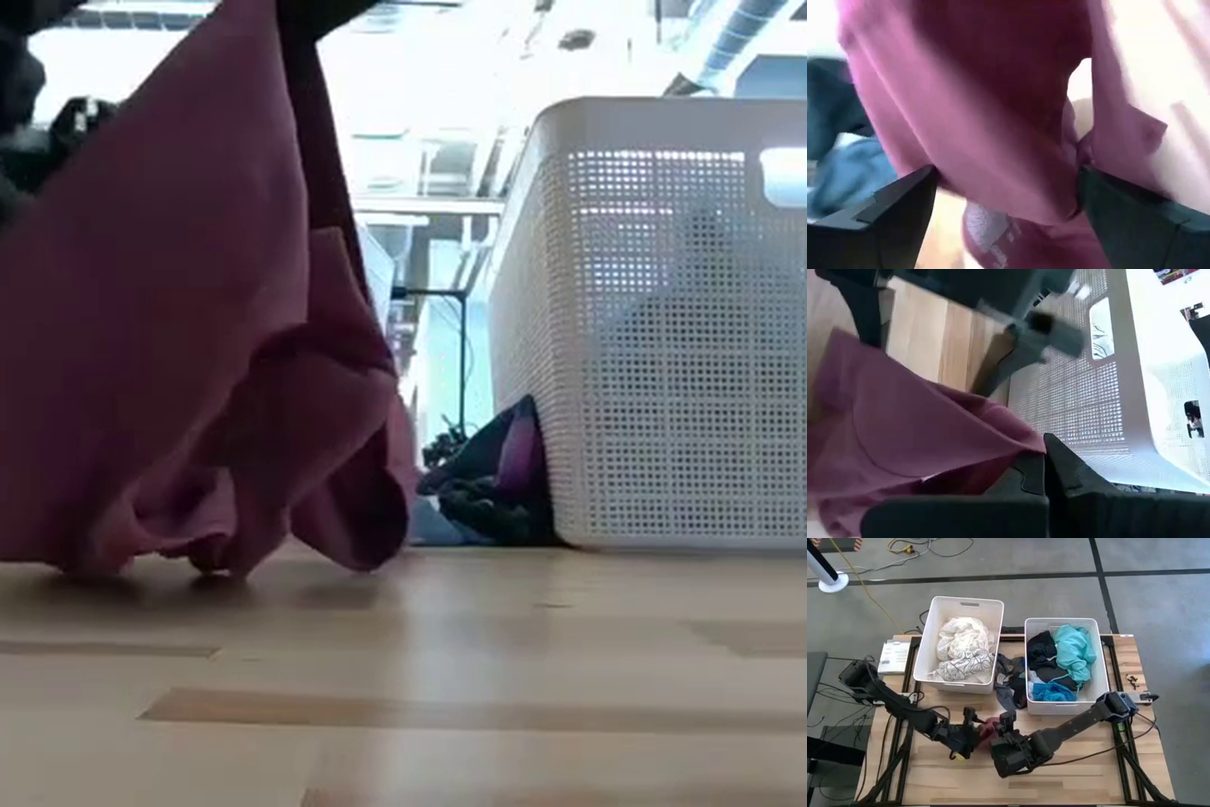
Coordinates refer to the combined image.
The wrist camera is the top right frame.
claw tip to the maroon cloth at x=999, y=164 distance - 1.3 cm.
